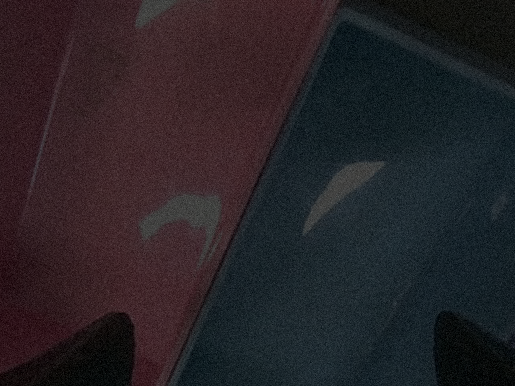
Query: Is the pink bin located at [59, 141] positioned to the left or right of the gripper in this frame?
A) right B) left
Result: B) left
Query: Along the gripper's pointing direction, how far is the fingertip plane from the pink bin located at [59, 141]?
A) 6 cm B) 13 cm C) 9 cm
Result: C) 9 cm
